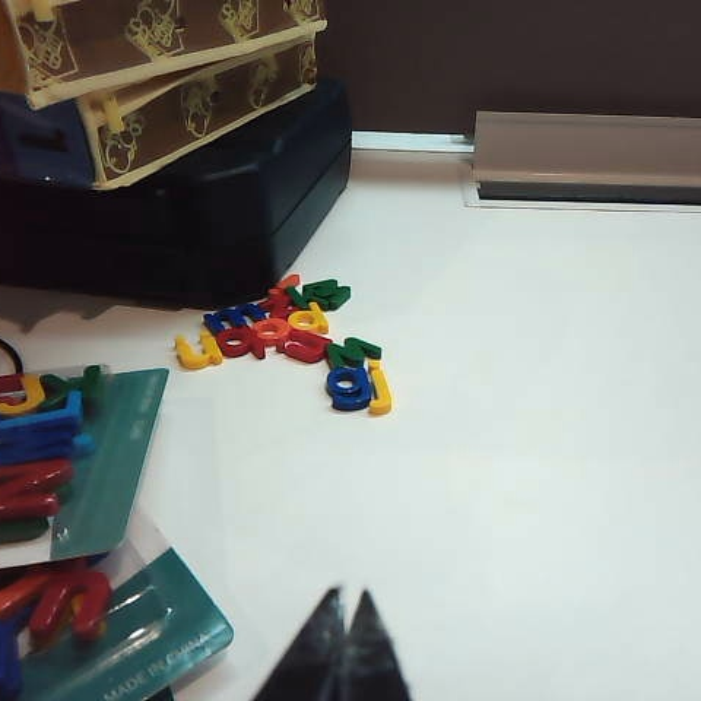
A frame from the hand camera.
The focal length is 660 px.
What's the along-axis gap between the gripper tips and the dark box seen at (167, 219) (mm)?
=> Something like 305 mm.
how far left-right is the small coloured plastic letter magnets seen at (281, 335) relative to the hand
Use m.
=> 0.07 m to the left, more or less.
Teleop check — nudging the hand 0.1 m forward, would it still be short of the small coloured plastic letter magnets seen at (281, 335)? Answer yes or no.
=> yes
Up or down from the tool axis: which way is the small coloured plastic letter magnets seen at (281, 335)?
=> The gripper should go down.
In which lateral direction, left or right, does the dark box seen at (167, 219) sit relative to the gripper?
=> left
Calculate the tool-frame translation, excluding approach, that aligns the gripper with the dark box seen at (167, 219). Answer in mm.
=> It's 134 mm to the left and 39 mm down.
